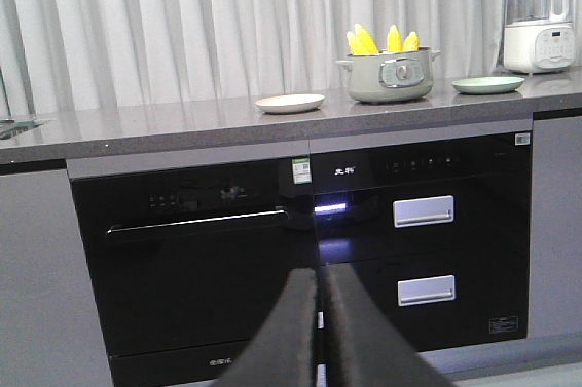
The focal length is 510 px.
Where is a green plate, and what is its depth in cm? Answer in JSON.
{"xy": [487, 83], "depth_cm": 147.3}
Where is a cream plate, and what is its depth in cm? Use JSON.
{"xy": [289, 103], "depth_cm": 148.6}
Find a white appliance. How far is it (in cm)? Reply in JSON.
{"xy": [538, 21], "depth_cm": 171.3}
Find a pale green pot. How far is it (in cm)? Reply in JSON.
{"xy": [392, 77], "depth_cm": 133.4}
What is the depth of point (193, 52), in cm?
179.4
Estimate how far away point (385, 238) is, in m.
1.37
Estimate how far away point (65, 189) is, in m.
1.26
